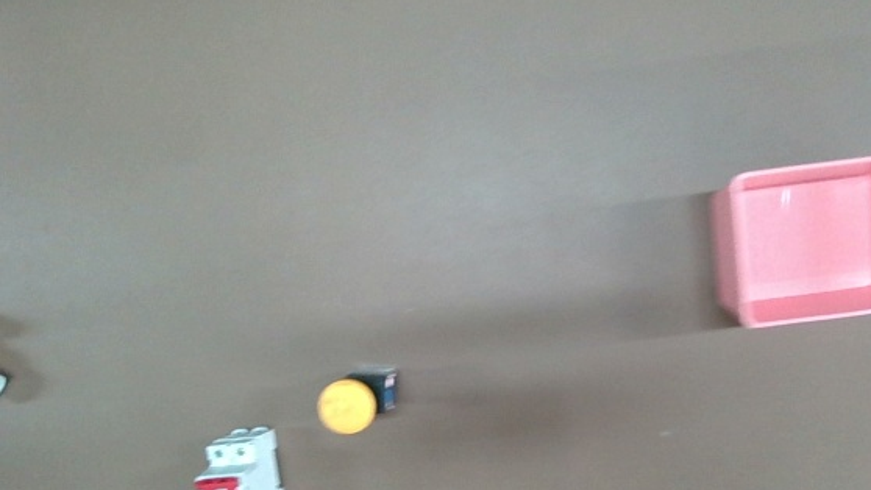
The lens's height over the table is 49.2 cm.
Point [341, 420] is 7.7 cm above the table.
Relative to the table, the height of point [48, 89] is 0.0 cm.
